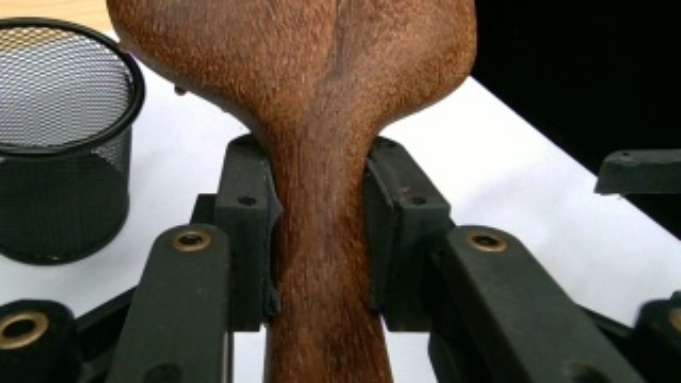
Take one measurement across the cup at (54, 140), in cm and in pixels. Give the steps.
True size ≈ 12.5 cm
Edges: (0, 20), (102, 245)
Apparent size = √((102 - 0)² + (245 - 20)²) = 247 px
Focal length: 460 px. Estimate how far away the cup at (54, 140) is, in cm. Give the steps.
Depth = focal length × true size / apparent size = 460 × 12.5 / 247 = 23.3 cm
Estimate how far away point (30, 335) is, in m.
0.055
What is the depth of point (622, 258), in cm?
39.4
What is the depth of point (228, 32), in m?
0.081
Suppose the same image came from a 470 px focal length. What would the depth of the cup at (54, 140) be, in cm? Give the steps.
Depth = focal length × true size / apparent size = 470 × 12.5 / 247 = 23.8 cm
